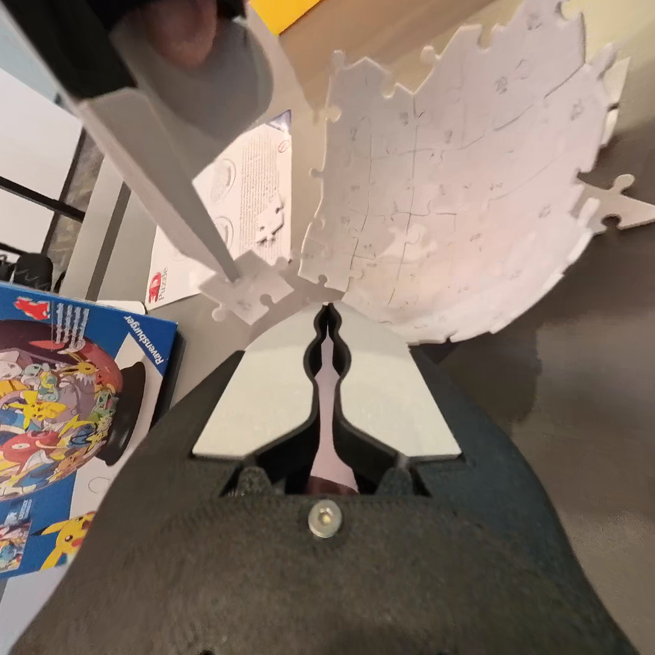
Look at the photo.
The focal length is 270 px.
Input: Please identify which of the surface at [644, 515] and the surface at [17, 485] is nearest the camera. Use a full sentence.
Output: The surface at [644, 515] and the surface at [17, 485] differ in depth, and the closer of them is the surface at [644, 515].
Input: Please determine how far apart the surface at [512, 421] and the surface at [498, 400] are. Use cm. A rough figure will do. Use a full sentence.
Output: Going straight from the surface at [512, 421] to the surface at [498, 400] covers 1 cm.
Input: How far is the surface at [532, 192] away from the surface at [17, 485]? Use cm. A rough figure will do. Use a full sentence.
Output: The vector from the surface at [532, 192] to the surface at [17, 485] has a length of 33 cm.
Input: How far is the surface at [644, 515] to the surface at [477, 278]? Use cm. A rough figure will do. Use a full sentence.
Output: In the real scene, the surface at [644, 515] and the surface at [477, 278] are separated by 10 cm, point to point.
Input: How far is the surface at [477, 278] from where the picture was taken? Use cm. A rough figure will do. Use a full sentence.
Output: The surface at [477, 278] lies at roughly 11 cm from the camera.
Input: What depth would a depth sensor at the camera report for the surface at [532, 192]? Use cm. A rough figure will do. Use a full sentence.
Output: The camera is separated from the surface at [532, 192] by 10 cm.
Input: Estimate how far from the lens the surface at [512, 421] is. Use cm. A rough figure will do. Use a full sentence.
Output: Seen from the camera, the surface at [512, 421] lies at a depth of 12 cm.
